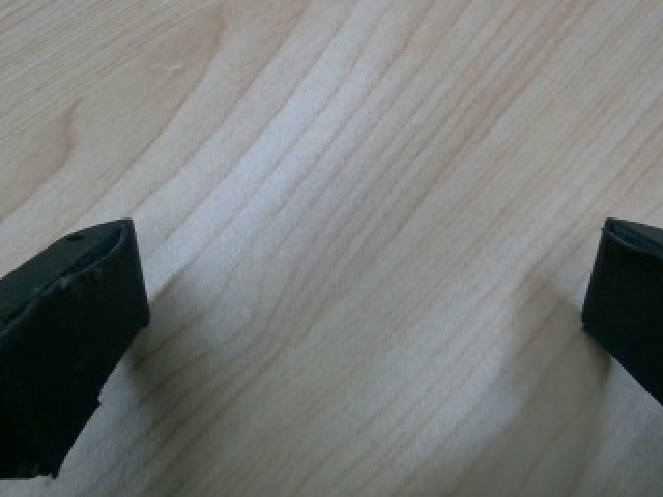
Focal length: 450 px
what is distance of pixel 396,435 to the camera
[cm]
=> 8.6 cm
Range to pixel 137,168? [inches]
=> 4.3 in
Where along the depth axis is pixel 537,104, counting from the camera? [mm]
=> 116 mm
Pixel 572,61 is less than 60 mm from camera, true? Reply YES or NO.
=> NO
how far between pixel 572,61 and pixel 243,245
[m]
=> 0.102 m
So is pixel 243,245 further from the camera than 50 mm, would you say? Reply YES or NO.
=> YES
